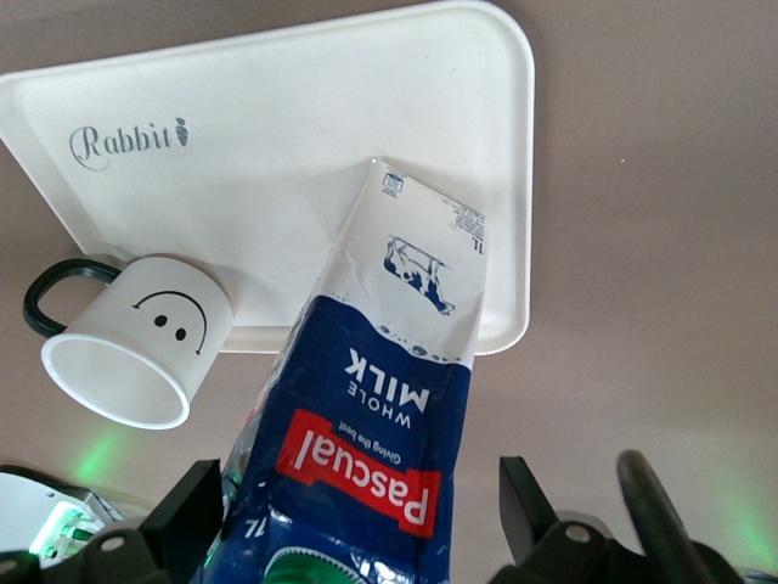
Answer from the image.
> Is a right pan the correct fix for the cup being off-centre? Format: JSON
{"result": "no"}
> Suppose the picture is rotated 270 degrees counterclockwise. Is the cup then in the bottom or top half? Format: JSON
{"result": "top"}
